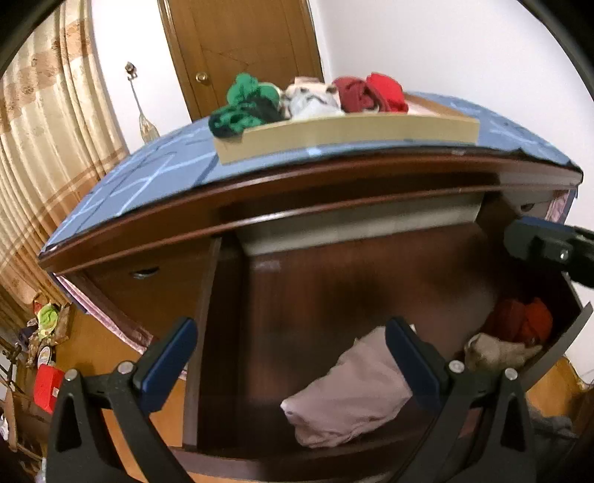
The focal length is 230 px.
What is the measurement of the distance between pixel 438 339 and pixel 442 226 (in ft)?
0.64

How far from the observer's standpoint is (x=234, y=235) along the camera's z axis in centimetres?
28.8

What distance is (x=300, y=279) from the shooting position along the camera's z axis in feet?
0.95

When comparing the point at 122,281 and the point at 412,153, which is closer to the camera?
the point at 412,153

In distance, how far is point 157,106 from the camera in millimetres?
922

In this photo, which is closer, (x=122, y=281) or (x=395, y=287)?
(x=395, y=287)

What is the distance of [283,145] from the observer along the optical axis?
20.2 centimetres

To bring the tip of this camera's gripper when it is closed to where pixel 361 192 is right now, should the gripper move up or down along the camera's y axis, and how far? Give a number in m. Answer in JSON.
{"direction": "up", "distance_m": 0.094}

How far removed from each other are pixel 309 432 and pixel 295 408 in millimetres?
24

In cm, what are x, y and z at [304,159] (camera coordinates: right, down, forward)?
(1.1, -7.9, 17.7)

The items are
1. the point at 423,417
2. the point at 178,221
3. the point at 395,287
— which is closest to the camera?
the point at 423,417

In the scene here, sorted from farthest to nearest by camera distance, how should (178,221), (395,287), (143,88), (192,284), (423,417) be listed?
(143,88) > (192,284) > (395,287) > (178,221) > (423,417)

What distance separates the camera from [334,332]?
23.1 centimetres

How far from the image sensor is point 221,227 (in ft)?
0.74

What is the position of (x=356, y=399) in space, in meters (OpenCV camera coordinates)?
(0.053, 0.118, 0.152)

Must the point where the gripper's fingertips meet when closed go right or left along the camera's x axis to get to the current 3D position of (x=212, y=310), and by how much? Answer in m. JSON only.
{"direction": "left", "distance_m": 0.070}

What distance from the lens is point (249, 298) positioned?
10.95 inches

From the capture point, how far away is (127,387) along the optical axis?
52 millimetres

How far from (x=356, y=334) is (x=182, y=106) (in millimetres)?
1399

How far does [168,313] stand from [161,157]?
298mm

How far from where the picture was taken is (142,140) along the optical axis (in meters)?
1.00

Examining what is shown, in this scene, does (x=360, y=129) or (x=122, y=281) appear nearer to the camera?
(x=360, y=129)

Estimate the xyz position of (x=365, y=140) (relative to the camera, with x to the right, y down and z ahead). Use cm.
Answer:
(7.3, -11.2, 19.6)

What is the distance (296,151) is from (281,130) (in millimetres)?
25

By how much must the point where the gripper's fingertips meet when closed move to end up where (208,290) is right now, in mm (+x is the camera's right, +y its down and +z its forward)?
(-75, -2, 65)

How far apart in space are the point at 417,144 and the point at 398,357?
0.19m

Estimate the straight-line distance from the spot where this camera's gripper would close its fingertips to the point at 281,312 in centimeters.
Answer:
13.3
